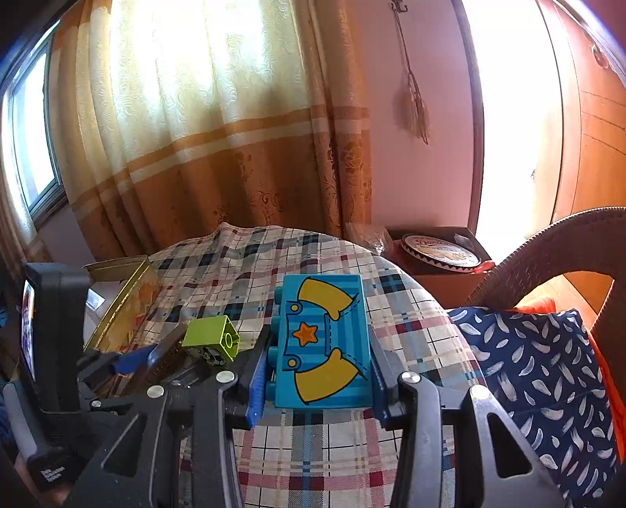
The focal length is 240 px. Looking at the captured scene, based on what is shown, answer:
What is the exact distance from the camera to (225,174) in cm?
56.6

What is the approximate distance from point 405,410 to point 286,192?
0.63 m

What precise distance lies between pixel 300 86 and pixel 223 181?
316 mm

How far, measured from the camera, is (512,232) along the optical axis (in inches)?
37.34

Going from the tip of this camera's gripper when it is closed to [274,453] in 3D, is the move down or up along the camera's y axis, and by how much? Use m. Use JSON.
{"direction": "down", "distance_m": 0.082}

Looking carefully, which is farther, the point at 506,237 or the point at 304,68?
the point at 506,237

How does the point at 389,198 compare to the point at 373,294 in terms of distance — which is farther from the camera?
the point at 389,198

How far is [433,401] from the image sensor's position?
0.06 m

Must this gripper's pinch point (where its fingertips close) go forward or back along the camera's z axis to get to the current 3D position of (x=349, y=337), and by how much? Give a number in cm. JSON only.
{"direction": "back", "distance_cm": 3.2}

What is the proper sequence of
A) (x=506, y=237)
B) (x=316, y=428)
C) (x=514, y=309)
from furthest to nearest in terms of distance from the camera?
(x=506, y=237)
(x=514, y=309)
(x=316, y=428)

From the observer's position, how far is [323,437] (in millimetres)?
125

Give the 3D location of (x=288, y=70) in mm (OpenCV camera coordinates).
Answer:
(-64, -464, 415)

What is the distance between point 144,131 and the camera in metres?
0.45

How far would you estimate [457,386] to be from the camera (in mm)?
127

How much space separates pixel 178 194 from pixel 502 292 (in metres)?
0.76

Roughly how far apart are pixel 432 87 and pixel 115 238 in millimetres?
1132

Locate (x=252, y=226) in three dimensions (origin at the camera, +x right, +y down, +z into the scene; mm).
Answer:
(-167, -114, 617)

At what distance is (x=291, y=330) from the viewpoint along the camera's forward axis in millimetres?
99

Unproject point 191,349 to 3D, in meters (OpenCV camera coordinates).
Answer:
(-0.100, 0.065, 0.168)

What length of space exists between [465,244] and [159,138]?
995 mm

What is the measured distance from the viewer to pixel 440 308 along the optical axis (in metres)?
0.19

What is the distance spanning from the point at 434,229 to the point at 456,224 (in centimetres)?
17.1

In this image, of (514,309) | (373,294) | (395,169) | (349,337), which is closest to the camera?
(349,337)

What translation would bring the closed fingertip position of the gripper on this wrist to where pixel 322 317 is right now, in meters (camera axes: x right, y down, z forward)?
(0.002, -0.016, -0.026)

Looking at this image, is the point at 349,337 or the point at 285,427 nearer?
the point at 349,337

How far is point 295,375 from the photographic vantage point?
0.09m

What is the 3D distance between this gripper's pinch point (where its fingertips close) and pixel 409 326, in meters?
0.09
